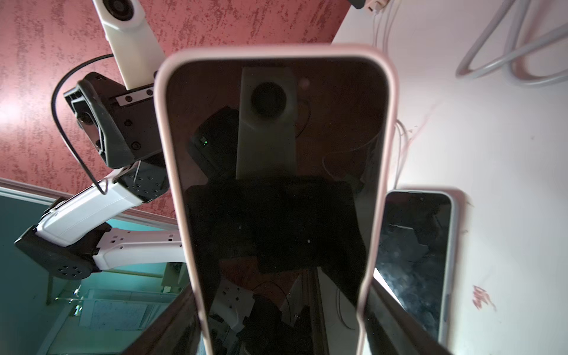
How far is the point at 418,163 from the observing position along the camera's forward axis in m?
0.240

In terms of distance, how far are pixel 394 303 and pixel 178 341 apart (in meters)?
0.079

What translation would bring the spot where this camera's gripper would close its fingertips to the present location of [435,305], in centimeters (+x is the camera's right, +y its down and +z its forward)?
(13.6, 5.7, 7.9)

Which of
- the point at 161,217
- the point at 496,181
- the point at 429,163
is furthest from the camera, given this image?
the point at 161,217

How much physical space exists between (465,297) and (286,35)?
2.074 ft

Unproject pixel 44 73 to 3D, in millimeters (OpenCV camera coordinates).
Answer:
(-585, -232, 492)

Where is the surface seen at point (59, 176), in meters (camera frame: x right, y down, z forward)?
(-0.688, 0.008, 0.620)

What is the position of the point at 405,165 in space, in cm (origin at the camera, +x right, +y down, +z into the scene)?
(15.9, -1.0, 25.3)

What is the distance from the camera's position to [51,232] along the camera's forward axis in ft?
1.075

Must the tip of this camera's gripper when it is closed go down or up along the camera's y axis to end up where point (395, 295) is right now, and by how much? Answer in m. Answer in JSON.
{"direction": "down", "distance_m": 0.068}

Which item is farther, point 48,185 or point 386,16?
point 48,185

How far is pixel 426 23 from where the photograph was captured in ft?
0.952

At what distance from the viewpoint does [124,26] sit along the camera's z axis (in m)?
0.184

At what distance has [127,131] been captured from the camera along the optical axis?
183 millimetres

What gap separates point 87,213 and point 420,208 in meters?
0.476

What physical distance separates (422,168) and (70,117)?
828 millimetres

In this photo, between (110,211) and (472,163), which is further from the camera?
(110,211)

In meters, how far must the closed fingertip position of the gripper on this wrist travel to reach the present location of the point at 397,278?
0.178

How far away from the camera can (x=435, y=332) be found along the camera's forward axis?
169mm

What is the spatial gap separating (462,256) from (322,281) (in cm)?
17.0

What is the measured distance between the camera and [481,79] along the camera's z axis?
8.20 inches

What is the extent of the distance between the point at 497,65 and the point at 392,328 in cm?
26.8

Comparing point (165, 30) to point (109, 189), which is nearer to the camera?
point (109, 189)

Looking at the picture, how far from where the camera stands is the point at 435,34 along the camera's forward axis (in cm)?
27.3

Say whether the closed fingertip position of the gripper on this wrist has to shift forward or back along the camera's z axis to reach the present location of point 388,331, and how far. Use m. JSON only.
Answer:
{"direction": "back", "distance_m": 0.026}

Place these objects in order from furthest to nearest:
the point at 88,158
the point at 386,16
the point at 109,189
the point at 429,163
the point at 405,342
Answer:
the point at 88,158 > the point at 386,16 > the point at 109,189 > the point at 429,163 > the point at 405,342

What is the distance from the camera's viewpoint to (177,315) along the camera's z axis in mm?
70
